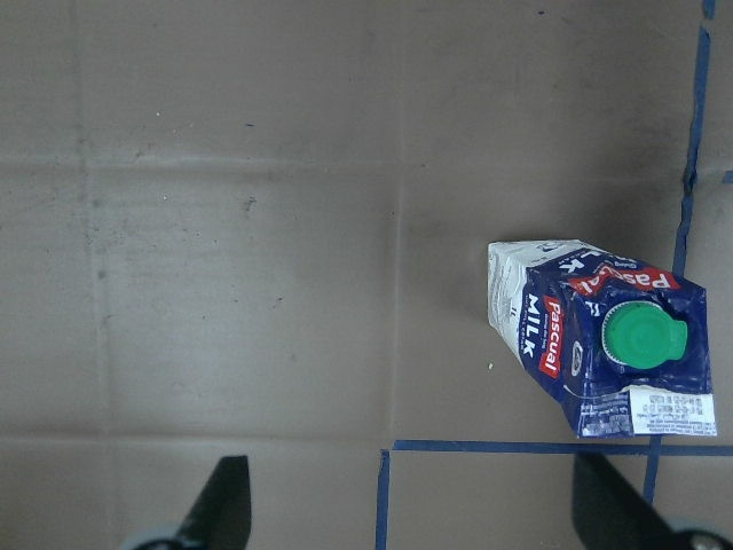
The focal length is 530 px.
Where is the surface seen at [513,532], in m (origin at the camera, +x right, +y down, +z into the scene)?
(0.132, 0.234, 0.484)

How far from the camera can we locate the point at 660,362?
9.93 inches

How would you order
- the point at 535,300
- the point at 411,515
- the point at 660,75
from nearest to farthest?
the point at 535,300, the point at 660,75, the point at 411,515

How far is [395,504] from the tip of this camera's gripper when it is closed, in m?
0.35

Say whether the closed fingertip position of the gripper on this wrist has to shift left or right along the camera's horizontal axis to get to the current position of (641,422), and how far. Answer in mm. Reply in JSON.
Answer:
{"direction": "right", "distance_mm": 121}

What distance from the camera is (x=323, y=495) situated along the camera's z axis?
0.48 meters

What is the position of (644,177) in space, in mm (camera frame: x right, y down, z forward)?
(223, -79, 430)

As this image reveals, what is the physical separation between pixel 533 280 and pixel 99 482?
1.373ft

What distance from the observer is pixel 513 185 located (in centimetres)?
43.2

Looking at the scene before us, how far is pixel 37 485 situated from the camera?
479 millimetres

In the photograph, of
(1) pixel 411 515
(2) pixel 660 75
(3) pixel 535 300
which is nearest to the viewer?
(3) pixel 535 300

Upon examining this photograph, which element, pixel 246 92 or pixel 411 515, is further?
pixel 411 515

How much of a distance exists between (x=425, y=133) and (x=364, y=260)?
113mm

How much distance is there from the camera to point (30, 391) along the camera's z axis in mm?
463

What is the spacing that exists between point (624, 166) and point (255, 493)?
42.1cm

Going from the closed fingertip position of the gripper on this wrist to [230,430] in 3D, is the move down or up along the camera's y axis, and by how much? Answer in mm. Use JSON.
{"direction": "down", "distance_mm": 79}

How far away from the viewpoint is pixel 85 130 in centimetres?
42.5

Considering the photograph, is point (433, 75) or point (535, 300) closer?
point (535, 300)

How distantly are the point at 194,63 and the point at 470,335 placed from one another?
31.3 cm

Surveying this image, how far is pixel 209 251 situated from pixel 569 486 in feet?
1.24

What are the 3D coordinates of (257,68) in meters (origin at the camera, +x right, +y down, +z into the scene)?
(-0.087, -0.162, 0.417)

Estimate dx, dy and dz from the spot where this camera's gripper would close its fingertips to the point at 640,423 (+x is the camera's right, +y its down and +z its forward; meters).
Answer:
(0.121, 0.015, 0.099)

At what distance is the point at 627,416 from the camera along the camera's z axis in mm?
262

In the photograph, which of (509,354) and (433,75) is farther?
(509,354)

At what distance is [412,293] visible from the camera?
0.45 metres

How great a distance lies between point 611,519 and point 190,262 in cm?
38.6

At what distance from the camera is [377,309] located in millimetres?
449
